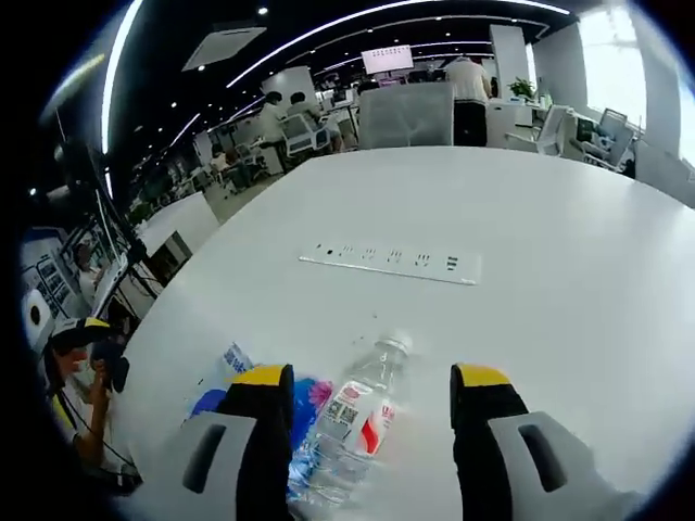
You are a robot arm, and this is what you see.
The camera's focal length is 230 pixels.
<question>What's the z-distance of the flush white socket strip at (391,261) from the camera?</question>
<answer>Around 34.1 centimetres</answer>
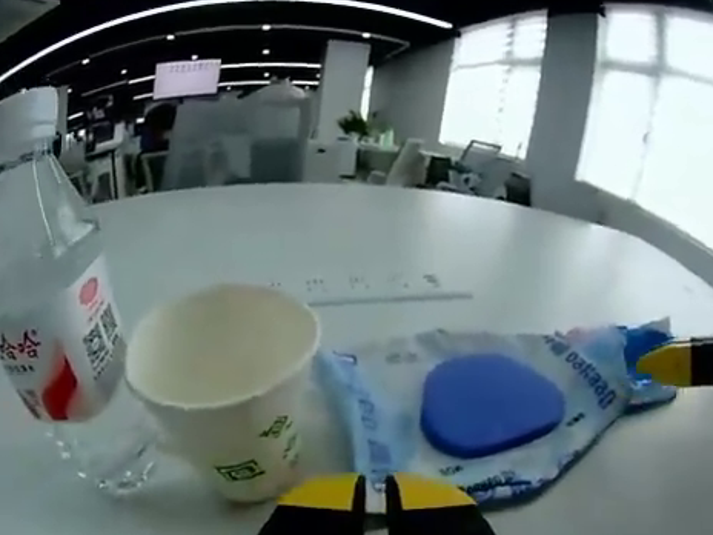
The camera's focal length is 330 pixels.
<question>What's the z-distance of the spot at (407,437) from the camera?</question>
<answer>Around 14.7 centimetres</answer>
